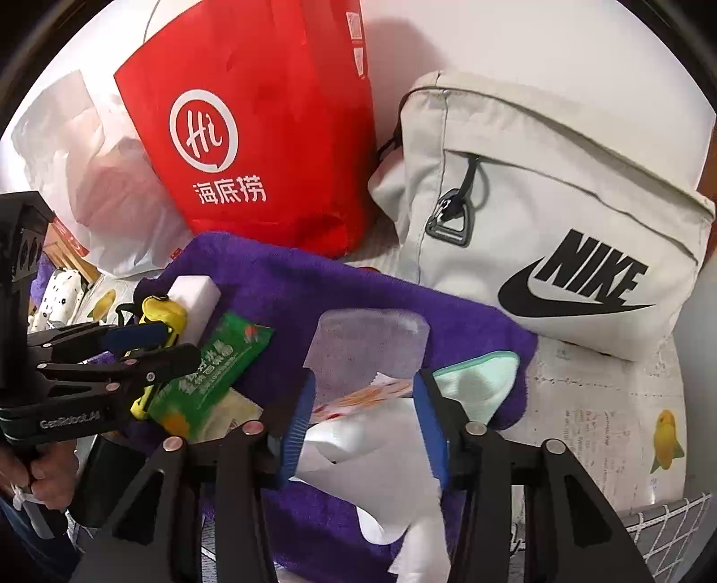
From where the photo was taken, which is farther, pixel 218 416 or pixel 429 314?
pixel 429 314

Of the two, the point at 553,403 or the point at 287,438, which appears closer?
the point at 287,438

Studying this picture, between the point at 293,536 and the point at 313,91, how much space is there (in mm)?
290

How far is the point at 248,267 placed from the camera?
0.856 feet

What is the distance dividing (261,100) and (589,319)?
0.287 metres

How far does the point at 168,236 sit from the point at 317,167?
0.252m

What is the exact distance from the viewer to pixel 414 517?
9.9 centimetres

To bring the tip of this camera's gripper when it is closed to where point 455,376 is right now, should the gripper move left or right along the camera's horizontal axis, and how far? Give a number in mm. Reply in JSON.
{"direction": "right", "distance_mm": 51}

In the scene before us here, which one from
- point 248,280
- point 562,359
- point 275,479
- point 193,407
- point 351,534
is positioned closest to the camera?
point 275,479

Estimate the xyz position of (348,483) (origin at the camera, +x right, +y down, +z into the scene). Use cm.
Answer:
(-0.7, 7.5, 9.9)

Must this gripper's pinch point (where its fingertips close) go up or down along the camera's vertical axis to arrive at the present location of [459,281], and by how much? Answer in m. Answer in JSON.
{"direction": "up", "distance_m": 0.054}

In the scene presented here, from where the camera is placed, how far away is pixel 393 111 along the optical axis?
241mm

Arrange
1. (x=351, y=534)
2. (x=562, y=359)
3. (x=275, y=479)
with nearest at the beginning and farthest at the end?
(x=275, y=479), (x=351, y=534), (x=562, y=359)

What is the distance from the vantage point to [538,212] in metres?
0.143

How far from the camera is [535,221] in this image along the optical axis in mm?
146

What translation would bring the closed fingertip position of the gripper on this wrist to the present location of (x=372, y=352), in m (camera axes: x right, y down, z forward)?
(0.005, -0.002, 0.071)

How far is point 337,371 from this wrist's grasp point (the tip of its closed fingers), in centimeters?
7.1

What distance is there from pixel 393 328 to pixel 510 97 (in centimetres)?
18.7

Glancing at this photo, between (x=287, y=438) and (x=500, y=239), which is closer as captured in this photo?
(x=287, y=438)

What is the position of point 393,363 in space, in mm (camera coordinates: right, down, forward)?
(21, 42, 193)

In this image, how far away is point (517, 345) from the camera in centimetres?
17.4

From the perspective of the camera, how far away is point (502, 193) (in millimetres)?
152

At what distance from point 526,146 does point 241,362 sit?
10.02 inches

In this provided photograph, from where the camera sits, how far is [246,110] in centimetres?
15.2

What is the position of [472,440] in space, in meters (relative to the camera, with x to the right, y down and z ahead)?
(0.032, 0.040, 0.071)

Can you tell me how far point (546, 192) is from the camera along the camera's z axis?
0.136m

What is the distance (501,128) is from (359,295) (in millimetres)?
164
